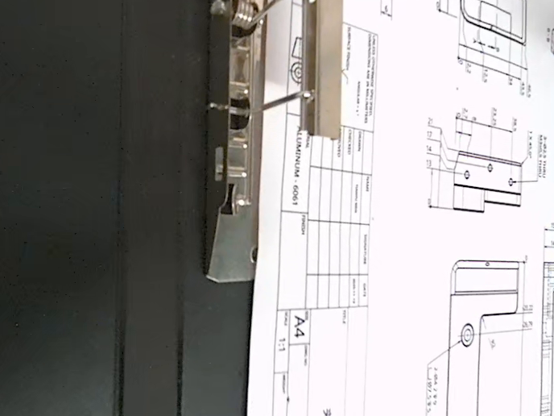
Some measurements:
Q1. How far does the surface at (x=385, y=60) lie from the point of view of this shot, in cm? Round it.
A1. 19 cm.

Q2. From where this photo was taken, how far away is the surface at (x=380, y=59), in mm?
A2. 185 mm.

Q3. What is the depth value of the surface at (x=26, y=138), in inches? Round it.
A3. 4 in.

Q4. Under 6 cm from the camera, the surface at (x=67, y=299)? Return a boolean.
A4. False

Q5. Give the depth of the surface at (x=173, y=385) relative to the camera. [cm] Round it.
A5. 13 cm.

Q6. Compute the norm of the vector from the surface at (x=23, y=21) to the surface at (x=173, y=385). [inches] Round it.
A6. 3 in.

